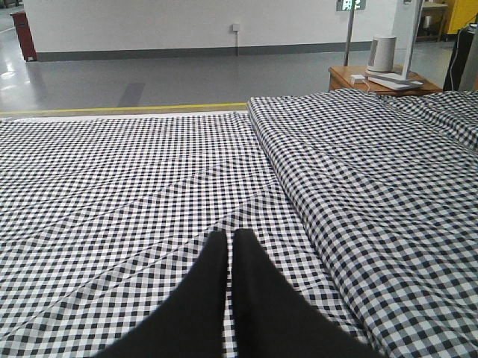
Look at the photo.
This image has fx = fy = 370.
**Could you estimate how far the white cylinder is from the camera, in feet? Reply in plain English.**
6 feet.

